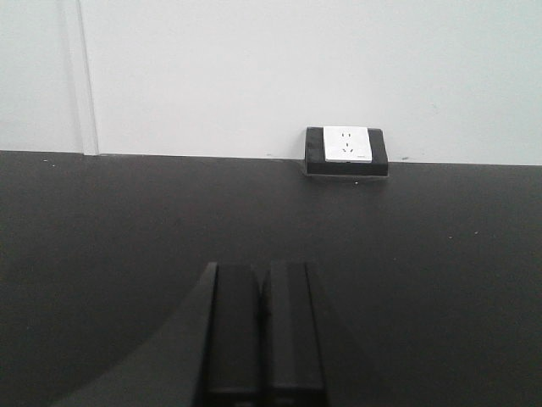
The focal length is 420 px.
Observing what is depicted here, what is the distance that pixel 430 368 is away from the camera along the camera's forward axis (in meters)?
0.332

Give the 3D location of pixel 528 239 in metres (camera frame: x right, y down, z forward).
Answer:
(0.340, 0.072, 0.537)

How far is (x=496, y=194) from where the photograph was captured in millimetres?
681

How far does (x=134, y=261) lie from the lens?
46.7 cm

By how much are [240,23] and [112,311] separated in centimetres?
54.1

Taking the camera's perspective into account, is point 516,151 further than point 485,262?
Yes

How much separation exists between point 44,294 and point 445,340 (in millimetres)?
373

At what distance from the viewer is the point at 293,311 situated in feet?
0.306

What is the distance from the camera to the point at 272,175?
2.413ft

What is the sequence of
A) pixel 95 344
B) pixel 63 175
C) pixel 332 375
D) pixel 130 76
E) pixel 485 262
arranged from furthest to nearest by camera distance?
1. pixel 130 76
2. pixel 63 175
3. pixel 485 262
4. pixel 95 344
5. pixel 332 375

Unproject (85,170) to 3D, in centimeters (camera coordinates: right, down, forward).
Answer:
(-31.2, -2.4, 74.3)

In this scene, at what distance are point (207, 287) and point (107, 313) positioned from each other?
1.061 feet

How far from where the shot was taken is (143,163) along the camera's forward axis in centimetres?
78.4

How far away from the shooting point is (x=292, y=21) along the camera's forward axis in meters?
0.736

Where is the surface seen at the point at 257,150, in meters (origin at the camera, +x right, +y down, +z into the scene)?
(-0.008, -0.065, 0.822)

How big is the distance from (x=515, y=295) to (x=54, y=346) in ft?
1.422

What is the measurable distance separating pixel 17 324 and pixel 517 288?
1.586 feet

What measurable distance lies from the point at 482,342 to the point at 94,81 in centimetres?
72.8

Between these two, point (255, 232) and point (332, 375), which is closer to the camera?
point (332, 375)

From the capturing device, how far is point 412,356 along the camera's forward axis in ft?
1.126

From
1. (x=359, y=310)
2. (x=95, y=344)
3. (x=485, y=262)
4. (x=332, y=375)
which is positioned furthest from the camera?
(x=485, y=262)

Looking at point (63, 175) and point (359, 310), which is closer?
point (359, 310)

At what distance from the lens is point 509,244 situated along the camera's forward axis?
52.4 cm
